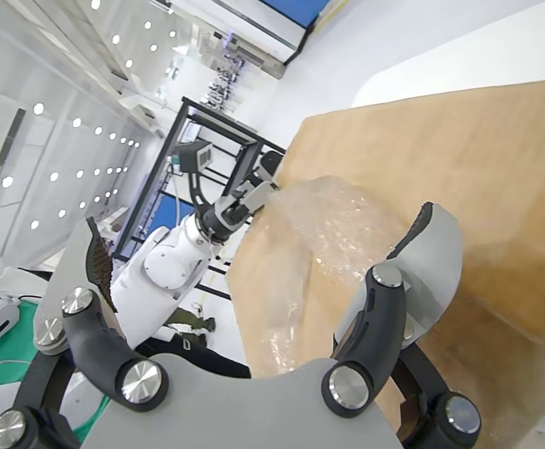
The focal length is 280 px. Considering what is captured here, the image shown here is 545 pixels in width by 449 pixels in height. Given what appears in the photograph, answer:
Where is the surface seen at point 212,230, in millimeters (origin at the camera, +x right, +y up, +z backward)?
(-89, -10, -391)

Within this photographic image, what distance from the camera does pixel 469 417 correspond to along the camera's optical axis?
72 mm

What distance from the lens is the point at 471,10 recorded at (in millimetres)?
1322

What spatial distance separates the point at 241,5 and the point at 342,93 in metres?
2.51

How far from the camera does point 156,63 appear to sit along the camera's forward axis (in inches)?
199.08

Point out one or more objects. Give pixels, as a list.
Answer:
- loose tape (329,219)

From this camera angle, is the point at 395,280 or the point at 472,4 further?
the point at 472,4

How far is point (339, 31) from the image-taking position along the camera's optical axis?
3028mm

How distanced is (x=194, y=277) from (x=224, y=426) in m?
0.41

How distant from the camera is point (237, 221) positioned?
37.8 cm

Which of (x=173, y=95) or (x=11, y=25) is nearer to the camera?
(x=11, y=25)

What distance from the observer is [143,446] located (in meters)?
0.05

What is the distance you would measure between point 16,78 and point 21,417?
500.6 cm

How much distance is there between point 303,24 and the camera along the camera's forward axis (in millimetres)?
4058

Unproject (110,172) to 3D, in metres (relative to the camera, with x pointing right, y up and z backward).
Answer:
(-3.363, 1.009, -5.491)

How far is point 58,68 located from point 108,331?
216.93 inches

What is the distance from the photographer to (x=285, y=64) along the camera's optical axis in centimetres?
465.0
